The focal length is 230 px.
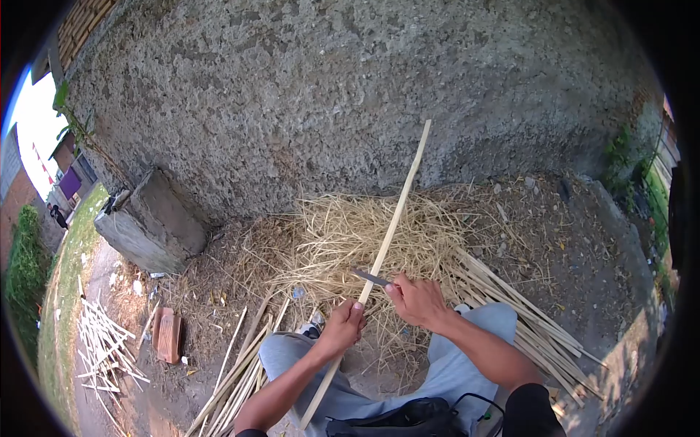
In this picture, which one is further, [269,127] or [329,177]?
[329,177]

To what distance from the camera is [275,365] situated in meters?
0.377

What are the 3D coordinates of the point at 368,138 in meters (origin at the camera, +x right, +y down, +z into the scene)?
(0.110, -0.338, 0.905)

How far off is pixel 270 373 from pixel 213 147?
0.884 metres

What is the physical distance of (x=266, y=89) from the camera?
27.15 inches

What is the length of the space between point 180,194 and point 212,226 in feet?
1.020

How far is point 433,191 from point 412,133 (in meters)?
0.362

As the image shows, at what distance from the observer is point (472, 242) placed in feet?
3.129

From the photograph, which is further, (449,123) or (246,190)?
(246,190)

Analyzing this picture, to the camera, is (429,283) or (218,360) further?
(218,360)

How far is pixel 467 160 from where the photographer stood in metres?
1.012

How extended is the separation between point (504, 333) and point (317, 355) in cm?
36.7

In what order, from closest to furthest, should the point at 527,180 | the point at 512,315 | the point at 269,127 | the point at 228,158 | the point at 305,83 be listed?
the point at 512,315, the point at 305,83, the point at 269,127, the point at 228,158, the point at 527,180

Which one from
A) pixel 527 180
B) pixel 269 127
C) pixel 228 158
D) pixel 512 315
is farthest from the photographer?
pixel 527 180

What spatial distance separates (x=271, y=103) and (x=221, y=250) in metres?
0.810

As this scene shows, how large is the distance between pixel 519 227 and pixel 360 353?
1.007 meters

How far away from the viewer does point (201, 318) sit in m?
0.928

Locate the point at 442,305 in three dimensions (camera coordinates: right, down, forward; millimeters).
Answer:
(188, 163, 374)

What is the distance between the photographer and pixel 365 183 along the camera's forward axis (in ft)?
3.519

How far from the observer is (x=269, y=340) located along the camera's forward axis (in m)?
0.416

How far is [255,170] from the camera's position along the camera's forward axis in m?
0.975

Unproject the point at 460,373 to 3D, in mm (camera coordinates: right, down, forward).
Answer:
(247, 324, 339)

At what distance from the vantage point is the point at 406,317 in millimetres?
380
